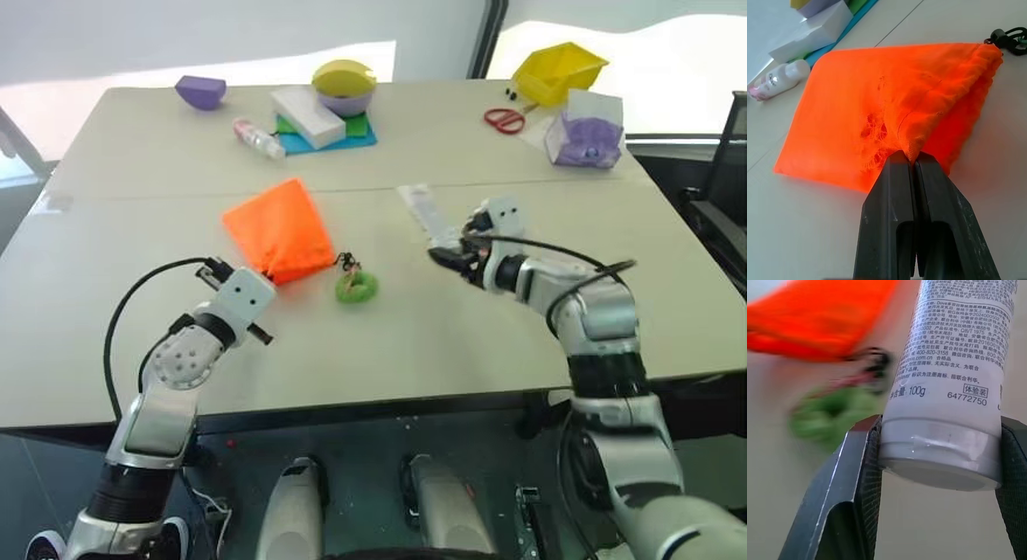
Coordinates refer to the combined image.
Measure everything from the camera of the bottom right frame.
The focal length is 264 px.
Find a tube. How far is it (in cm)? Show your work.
Position in the image: (963, 343)
Edge pixels: (900, 359), (1003, 368)
Span in pixels = √((1003 - 900)² + (368 - 359)²) = 103 px
Real span ≈ 3.6 cm
Depth = focal length × real span / span in pixels = 264 × 3.6 / 103 = 9.2 cm
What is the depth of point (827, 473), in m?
0.063
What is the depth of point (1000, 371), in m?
0.087
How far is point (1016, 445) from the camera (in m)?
0.070
